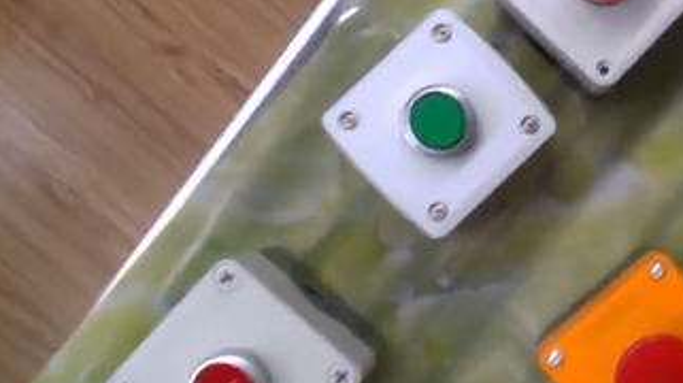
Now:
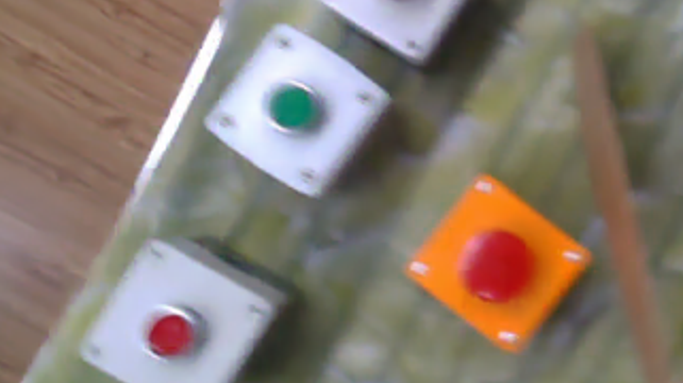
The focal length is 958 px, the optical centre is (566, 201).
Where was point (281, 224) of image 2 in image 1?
[379, 254]
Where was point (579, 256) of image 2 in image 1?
out of view
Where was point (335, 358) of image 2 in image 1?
out of view
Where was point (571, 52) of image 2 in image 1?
out of view
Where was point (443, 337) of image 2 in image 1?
out of view
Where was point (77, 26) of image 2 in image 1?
out of view
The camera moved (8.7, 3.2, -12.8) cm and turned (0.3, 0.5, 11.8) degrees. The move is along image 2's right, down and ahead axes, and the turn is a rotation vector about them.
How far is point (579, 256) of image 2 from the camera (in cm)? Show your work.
In image 1: out of view, so can't triangulate
Estimated depth ≈ 54.0 cm
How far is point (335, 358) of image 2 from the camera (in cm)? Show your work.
In image 1: out of view, so can't triangulate
Estimated depth ≈ 59.6 cm
